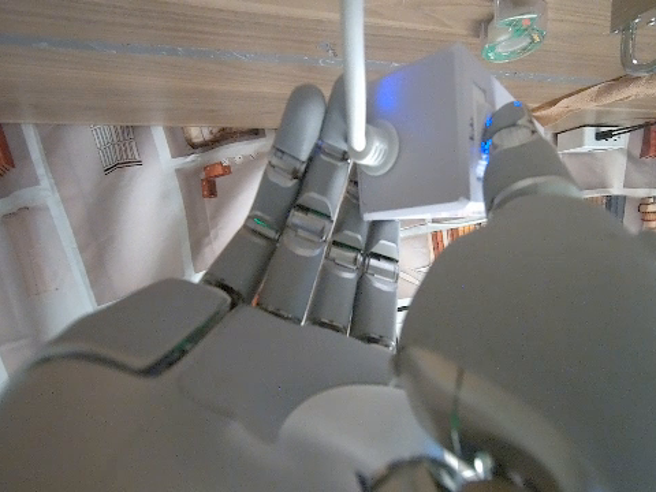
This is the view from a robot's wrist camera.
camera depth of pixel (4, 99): 424 millimetres.
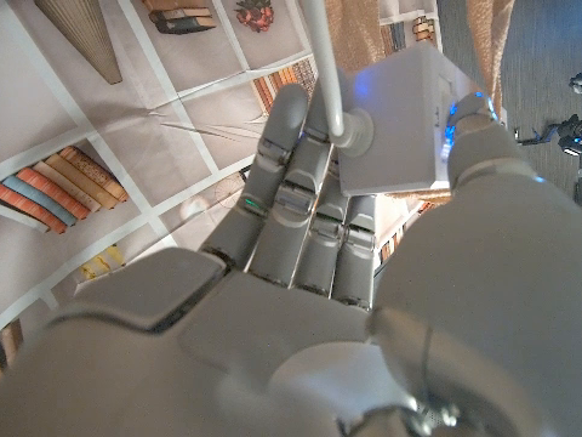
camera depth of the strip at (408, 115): 100 millimetres.
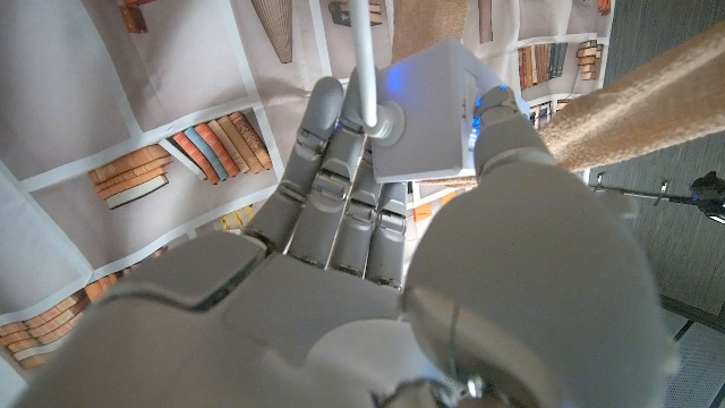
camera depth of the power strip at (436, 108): 105 millimetres.
